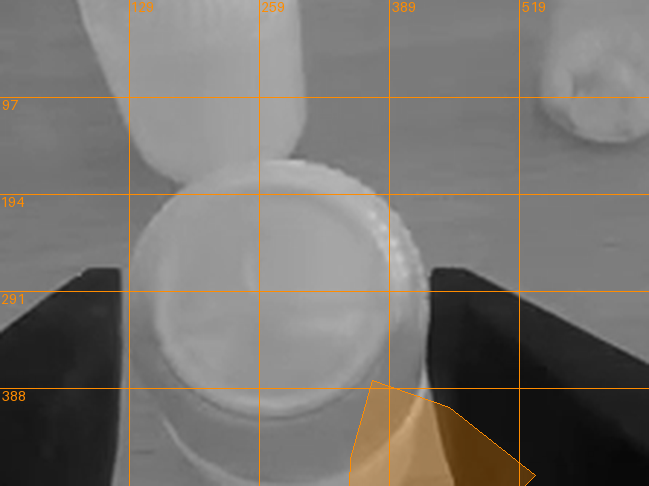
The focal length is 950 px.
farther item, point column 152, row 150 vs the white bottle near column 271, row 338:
point column 152, row 150
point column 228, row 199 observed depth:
9.7 centimetres
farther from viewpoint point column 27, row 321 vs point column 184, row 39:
point column 184, row 39
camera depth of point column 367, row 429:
9.6 centimetres
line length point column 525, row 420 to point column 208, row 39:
7.4 centimetres
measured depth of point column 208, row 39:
13.2 centimetres
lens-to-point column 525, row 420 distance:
8.1 centimetres
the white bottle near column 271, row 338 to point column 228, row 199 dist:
1.5 centimetres
